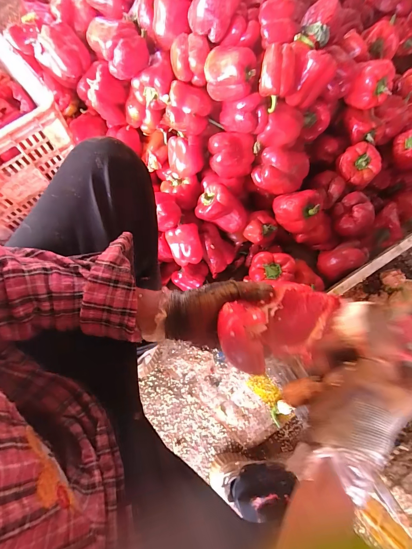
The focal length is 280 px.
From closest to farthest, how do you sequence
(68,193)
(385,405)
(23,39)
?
(385,405), (68,193), (23,39)

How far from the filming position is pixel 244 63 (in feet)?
1.756

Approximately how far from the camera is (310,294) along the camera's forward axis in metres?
0.360

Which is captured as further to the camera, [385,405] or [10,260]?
[10,260]

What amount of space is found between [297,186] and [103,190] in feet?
1.476

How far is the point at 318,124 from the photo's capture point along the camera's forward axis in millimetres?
653

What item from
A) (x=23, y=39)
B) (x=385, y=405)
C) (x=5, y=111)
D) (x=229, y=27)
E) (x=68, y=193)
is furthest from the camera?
(x=5, y=111)

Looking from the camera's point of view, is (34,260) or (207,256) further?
(207,256)

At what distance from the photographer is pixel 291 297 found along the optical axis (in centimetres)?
36.6

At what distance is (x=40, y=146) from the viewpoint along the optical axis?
2.159ft

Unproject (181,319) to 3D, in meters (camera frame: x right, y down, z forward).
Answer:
(-0.029, 0.054, 0.333)

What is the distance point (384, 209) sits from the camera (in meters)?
0.728

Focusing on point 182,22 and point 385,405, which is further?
point 182,22

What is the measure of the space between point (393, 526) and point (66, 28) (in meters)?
1.217

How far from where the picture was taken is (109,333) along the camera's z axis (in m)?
0.319

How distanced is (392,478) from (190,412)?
0.424 meters

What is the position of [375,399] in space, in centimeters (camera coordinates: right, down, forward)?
(13.3, 9.8, 22.1)

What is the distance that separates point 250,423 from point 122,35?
2.884ft

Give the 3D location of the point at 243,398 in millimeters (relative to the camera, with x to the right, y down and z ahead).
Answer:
(94, 307, 702)

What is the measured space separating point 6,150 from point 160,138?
0.340 m

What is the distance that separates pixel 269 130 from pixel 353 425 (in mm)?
582

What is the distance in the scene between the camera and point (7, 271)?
28.1cm

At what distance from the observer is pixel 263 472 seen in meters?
0.547
